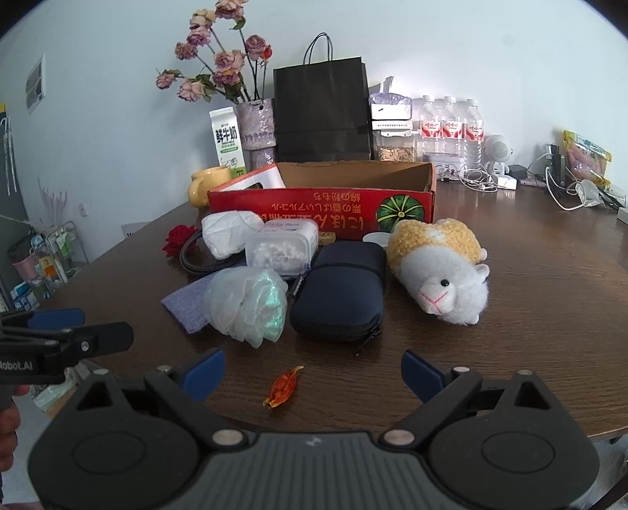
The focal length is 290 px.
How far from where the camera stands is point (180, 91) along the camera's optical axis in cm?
60.0

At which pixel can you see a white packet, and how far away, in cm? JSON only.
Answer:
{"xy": [230, 232], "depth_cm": 35.2}

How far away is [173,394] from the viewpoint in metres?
0.071

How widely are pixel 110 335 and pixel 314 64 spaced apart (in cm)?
78.0

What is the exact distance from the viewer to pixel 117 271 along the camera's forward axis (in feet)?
1.280

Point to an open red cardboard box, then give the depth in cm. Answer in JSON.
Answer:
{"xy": [322, 204], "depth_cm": 36.3}

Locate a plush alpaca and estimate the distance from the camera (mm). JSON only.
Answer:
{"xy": [440, 271], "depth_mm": 212}

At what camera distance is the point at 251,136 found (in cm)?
74.2

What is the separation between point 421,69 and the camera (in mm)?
612

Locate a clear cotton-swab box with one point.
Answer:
(281,251)

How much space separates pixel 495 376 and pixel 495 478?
16.7 centimetres

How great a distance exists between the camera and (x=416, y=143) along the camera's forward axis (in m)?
0.646

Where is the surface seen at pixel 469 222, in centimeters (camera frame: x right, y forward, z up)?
(24.5, 40.8, 9.6)

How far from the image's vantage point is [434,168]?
423mm

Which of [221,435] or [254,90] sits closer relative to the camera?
[221,435]

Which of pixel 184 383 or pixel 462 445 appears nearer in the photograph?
pixel 462 445

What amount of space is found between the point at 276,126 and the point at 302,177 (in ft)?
0.895

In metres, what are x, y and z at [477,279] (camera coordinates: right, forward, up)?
(0.127, 0.202, 0.003)

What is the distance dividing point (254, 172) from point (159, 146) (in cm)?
76.2

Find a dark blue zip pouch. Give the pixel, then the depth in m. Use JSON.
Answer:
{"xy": [342, 290], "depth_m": 0.231}

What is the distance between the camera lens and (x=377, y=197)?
33.1cm

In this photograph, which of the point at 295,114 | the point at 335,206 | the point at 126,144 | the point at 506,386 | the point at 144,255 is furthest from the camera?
the point at 126,144

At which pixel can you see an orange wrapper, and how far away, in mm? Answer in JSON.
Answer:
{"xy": [283, 387], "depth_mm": 182}
